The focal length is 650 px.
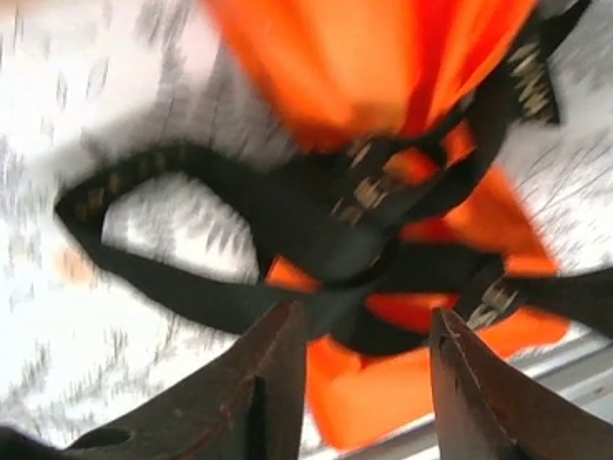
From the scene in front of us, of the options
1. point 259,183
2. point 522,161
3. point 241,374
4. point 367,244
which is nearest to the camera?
point 241,374

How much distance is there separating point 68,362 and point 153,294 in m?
0.070

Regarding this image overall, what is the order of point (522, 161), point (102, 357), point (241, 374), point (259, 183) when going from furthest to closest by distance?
point (522, 161) → point (102, 357) → point (259, 183) → point (241, 374)

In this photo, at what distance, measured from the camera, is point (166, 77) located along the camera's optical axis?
25.8 centimetres

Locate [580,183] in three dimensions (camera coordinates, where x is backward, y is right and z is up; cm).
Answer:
(-33.6, 14.7, 2.5)

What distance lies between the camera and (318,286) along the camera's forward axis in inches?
8.70

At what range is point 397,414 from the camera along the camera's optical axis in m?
0.290

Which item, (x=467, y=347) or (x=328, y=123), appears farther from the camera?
(x=328, y=123)

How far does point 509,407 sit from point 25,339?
9.20 inches

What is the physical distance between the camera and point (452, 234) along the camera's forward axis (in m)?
0.252

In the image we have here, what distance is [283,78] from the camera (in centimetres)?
23.2

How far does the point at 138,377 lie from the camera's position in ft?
0.961

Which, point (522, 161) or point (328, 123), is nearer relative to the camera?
point (328, 123)

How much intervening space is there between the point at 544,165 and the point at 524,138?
20 millimetres

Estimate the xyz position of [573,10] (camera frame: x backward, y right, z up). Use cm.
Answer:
(-30.0, 12.8, 10.5)

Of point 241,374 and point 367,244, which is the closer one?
point 241,374

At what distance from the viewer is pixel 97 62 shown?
24.9 cm

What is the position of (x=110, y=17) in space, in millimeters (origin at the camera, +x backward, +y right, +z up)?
(-245, -71, 78)

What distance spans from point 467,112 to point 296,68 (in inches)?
2.80

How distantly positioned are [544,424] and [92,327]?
0.235 m

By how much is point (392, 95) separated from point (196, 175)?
8.2 centimetres

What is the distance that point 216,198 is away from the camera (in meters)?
0.255

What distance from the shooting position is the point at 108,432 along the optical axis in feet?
0.256
